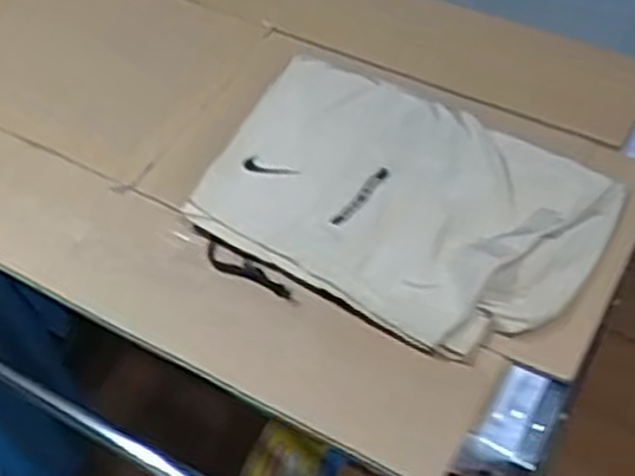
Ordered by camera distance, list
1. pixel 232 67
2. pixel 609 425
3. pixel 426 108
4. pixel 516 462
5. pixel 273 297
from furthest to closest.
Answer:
pixel 609 425
pixel 232 67
pixel 426 108
pixel 273 297
pixel 516 462

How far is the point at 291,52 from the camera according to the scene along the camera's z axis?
0.950 metres

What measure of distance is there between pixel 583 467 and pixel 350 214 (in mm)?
1157

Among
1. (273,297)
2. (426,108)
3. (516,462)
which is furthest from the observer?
(426,108)

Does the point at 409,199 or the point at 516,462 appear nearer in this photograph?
the point at 516,462

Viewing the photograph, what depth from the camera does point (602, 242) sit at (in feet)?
2.436

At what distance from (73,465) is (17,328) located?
23.7 cm

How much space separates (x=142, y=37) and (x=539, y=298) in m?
0.547

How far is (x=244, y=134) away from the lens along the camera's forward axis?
31.85 inches

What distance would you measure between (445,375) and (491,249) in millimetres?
123

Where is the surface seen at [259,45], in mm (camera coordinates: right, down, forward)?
(-63, -211, 959)

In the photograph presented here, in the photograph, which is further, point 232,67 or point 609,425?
point 609,425

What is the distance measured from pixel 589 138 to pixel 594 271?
164 millimetres

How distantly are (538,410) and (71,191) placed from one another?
0.462m

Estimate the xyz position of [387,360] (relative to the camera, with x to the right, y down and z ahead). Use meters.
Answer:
(0.055, 0.097, 0.689)

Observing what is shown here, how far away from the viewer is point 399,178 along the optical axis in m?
0.769

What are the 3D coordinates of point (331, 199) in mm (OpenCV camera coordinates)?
(13, -34, 771)

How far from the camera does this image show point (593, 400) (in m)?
1.674

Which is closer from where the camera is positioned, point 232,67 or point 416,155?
point 416,155

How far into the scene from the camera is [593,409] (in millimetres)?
1676

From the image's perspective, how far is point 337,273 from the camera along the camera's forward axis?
718 mm

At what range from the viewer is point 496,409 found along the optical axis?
0.676m

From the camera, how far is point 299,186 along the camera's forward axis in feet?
2.589
